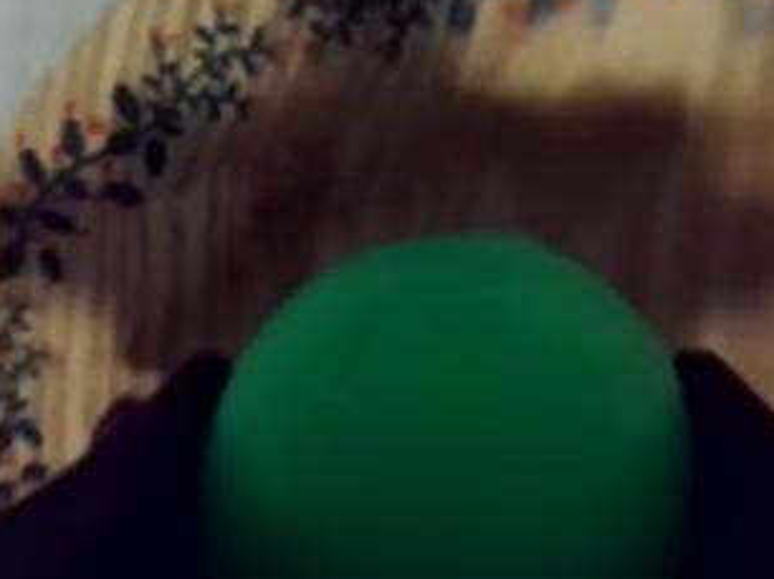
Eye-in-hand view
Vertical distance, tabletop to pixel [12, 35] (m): 0.00
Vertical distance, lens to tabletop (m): 0.18
